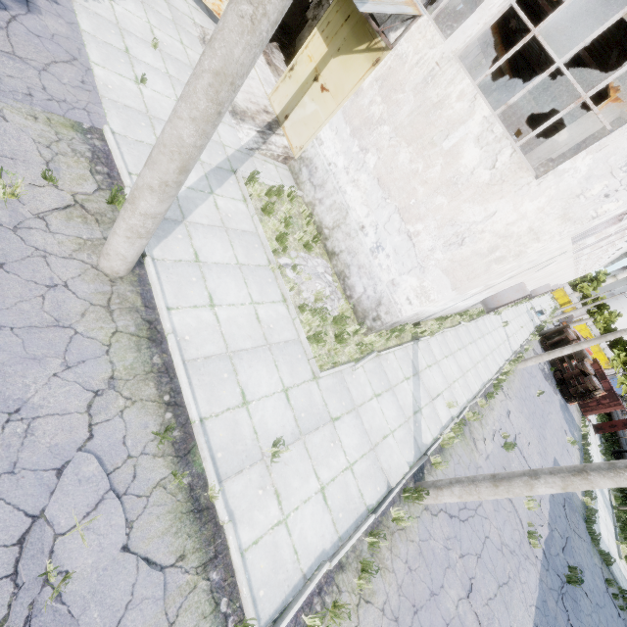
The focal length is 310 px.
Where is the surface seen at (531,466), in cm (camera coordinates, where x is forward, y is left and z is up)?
(1429, -994, -699)

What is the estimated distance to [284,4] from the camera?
2.60m

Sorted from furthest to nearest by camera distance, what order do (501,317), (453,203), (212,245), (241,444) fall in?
(501,317) > (453,203) > (212,245) > (241,444)

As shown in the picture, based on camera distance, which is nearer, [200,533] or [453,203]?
[200,533]

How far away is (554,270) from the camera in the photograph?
15.4 meters

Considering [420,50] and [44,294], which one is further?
[420,50]

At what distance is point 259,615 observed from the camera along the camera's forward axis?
441 cm

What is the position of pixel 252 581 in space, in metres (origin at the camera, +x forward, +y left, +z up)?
(4.54, 0.89, -3.88)

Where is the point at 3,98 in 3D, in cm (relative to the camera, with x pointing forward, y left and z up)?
(515, 509, 353)

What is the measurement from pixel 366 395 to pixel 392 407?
43.7 inches

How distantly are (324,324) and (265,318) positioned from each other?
1.96 m

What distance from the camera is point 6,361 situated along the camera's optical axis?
3771 mm

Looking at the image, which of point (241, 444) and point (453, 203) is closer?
point (241, 444)

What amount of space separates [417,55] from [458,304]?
26.2 ft

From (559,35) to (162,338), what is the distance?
79.9ft

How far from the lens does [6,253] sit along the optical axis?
4.25 m

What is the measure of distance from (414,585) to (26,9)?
14176 mm

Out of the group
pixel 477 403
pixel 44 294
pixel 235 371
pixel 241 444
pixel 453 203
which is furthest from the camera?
pixel 477 403

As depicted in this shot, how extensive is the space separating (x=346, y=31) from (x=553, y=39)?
1603 cm

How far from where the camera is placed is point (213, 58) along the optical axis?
9.35 feet

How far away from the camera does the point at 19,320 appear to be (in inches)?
158

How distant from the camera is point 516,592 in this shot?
29.8 feet

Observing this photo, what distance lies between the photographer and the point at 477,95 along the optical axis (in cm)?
713
